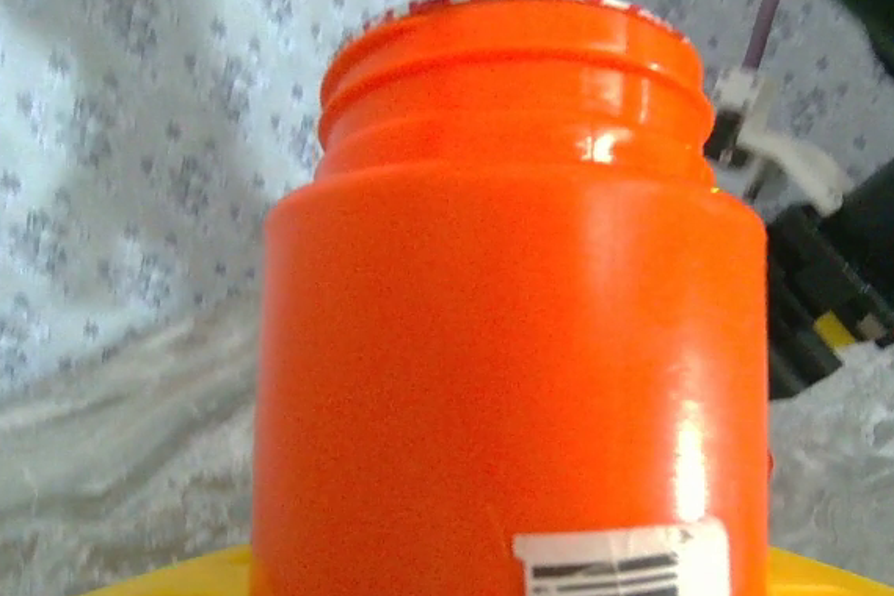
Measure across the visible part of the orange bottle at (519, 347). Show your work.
True size: about 5.0 cm
Edge pixels: (262, 345), (764, 349)
Size in the image = sqrt((764 - 262)^2 + (349 - 345)^2) = 502 px
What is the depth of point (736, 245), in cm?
5.9
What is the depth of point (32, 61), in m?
0.399
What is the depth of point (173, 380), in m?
0.474
